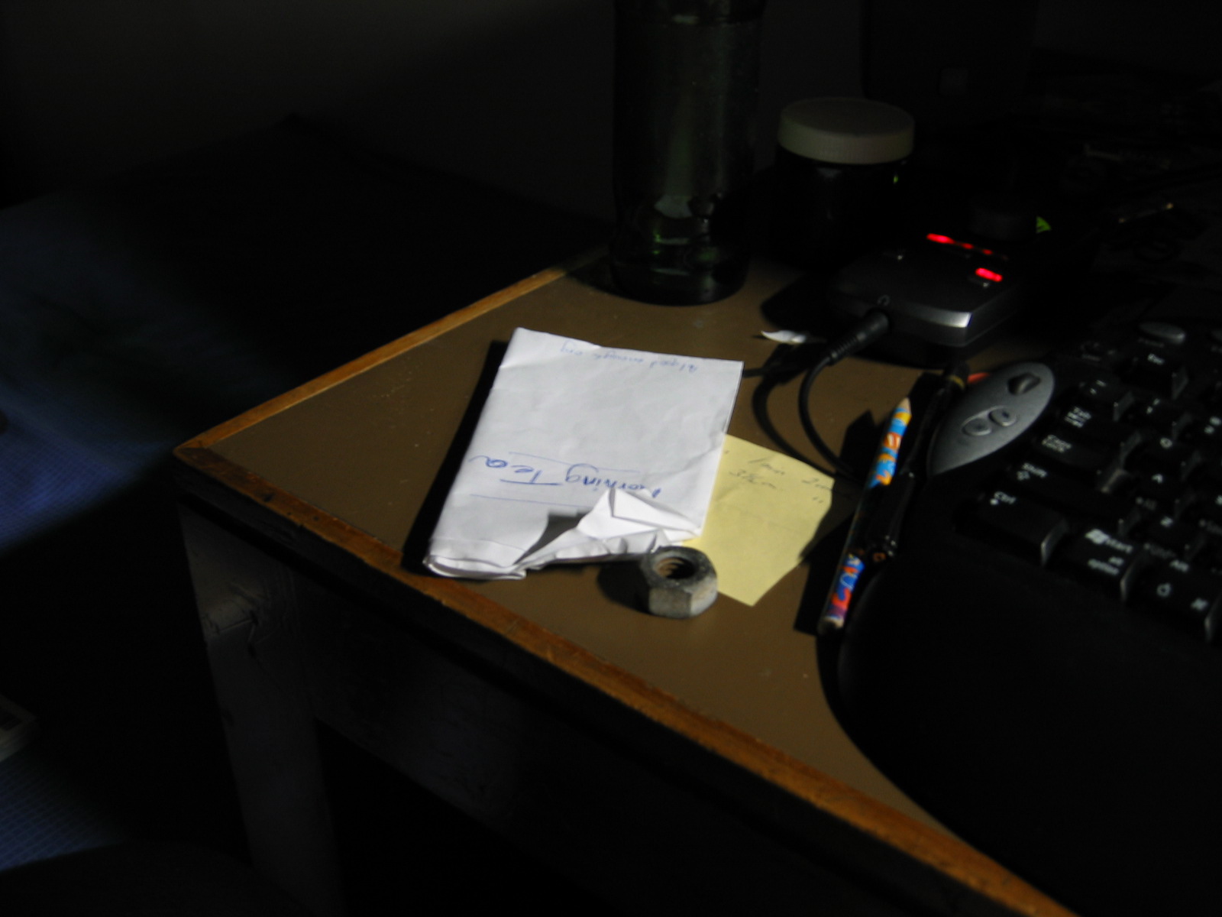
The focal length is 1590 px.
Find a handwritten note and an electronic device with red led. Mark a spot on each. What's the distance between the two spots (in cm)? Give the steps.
Handwritten note: at (584, 458), depth ≈ 70.7 cm
Electronic device with red led: at (961, 279), depth ≈ 77.6 cm
Difference in the image plane ≈ 20.2 cm
Depth difference = 77.6 - 70.7 = 6.9 cm
Total distance = sqrt(difference in the image plane^2 + depth difference^2) = sqrt(20.2^2 + 6.9^2) = 21.3 cm
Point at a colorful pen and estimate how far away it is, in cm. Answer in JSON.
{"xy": [861, 521], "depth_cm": 65.4}
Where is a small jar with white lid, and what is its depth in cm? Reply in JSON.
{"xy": [837, 179], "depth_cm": 84.9}
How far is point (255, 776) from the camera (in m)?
0.839
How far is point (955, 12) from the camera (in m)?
0.994
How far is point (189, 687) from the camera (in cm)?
111.5
